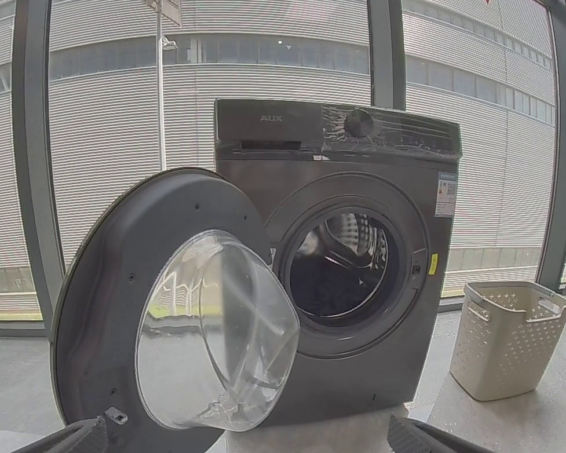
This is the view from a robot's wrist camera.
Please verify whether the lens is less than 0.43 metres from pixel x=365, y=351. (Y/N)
N

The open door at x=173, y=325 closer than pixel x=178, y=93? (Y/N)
Y

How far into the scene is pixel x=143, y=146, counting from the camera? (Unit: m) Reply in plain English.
In this image, the depth of pixel x=143, y=146 is roughly 1.138 metres.

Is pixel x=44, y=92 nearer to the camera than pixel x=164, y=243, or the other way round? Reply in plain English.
Pixel x=164, y=243 and pixel x=44, y=92 differ in depth, and the closer of them is pixel x=164, y=243.

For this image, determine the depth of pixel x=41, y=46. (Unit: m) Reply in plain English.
From the lens, pixel x=41, y=46 is about 0.912 metres away.

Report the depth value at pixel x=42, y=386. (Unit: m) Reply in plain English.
The camera is separated from pixel x=42, y=386 by 0.758 metres.

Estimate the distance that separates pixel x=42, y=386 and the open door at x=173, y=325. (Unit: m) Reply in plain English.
As the crow flies, pixel x=42, y=386 to the open door at x=173, y=325 is 0.952 metres.

